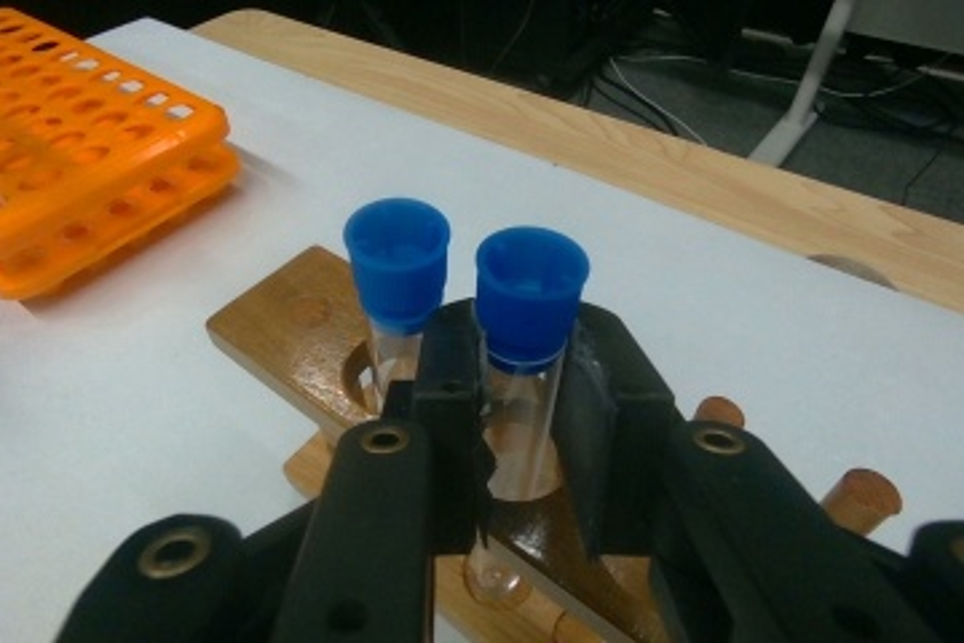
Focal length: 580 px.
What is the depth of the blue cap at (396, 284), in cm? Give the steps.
Actual size ≈ 1.9 cm
Endpoints: (396, 199), (396, 333)
Size in pixels = 333 − 199 = 134 px
Distance from the camera = focal length × actual size / size in pixels = 580 × 1.9 / 134 = 8.2 cm
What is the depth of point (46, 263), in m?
0.25
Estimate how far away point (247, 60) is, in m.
0.42
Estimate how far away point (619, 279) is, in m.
0.26
